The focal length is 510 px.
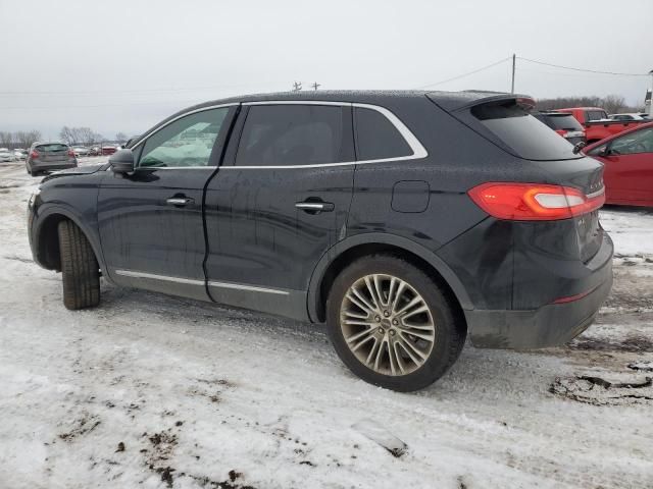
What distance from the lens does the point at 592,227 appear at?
9.27ft

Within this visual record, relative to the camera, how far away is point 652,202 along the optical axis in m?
7.68

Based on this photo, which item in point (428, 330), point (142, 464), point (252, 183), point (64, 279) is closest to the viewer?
point (142, 464)

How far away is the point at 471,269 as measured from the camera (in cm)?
254

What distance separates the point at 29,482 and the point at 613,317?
408 cm

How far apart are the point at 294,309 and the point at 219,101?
5.30 feet

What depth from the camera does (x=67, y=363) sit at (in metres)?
3.29

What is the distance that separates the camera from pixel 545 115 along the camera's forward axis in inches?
479

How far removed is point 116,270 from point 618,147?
7656 mm

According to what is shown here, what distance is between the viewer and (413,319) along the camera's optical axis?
280cm

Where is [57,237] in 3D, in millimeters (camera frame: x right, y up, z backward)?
(-2438, 60, -4590)

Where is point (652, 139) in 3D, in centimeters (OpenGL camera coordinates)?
(497, 161, -771)

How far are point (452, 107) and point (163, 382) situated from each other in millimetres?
2313

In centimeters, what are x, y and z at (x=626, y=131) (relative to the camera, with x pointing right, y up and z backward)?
(470, 176, -792)

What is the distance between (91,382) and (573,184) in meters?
2.93

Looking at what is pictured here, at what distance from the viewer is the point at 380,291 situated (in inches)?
112

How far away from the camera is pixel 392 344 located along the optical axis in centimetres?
288

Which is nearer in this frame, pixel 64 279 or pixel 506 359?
pixel 506 359

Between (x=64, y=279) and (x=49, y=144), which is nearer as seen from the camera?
(x=64, y=279)

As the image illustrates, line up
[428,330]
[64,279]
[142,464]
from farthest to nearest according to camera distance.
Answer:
[64,279], [428,330], [142,464]

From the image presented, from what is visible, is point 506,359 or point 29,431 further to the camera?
point 506,359

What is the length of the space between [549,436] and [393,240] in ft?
4.08

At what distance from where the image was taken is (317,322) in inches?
127
